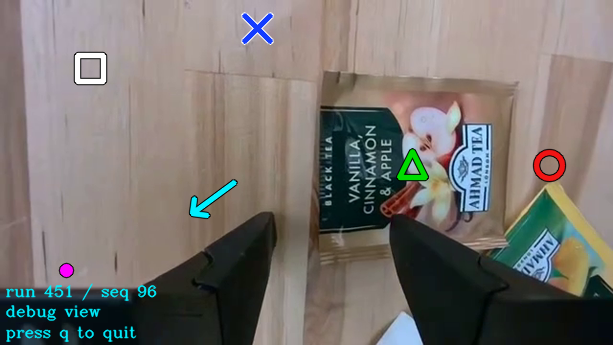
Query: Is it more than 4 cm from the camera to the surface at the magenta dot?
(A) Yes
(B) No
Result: A
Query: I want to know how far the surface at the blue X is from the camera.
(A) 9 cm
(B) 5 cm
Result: A
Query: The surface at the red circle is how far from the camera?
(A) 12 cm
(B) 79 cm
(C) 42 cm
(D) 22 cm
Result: A
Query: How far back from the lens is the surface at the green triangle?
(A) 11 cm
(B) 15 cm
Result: A
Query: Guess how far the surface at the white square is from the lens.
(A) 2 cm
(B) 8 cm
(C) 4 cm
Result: B
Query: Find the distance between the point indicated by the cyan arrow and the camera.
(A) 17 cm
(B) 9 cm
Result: B
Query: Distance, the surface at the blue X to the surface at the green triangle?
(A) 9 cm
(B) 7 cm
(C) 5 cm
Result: B
